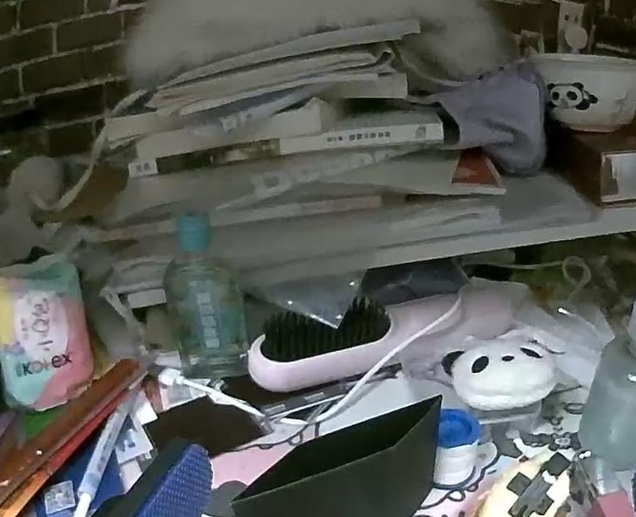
I want to know how far point [587, 256] is from the camera. Answer in a sentence.
=> It's roughly 414 millimeters from the lens.
the camera and point [373, 444] more than 300 millimeters apart?
=> No
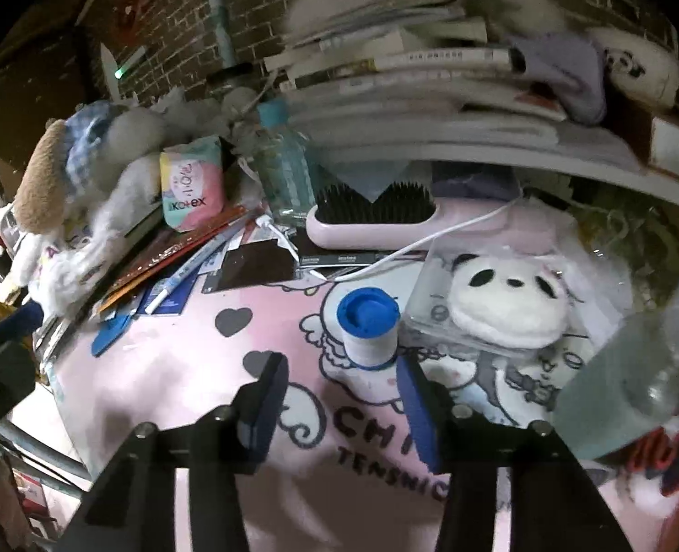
I want to know how far point [196, 444] is from the camera. Answer in a sentence.
=> It's roughly 60 millimeters from the lens.
the camera and point [290, 192] more than 400 millimeters apart?
=> No
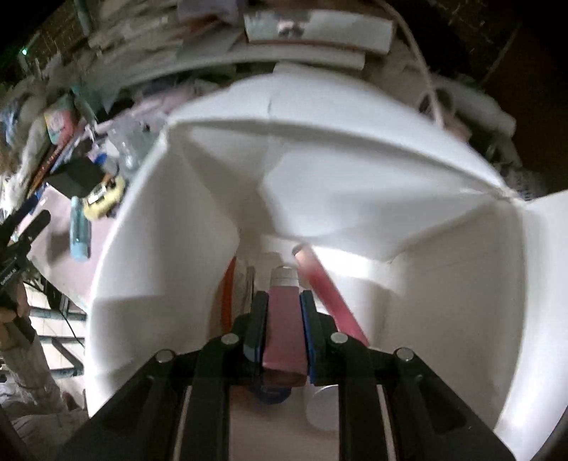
I want to know how far point [386, 365] is from the camera. Answer in a sentence.
=> It's roughly 66 millimeters from the lens.
the camera and point [222, 240] more than 310 millimeters apart?
=> No
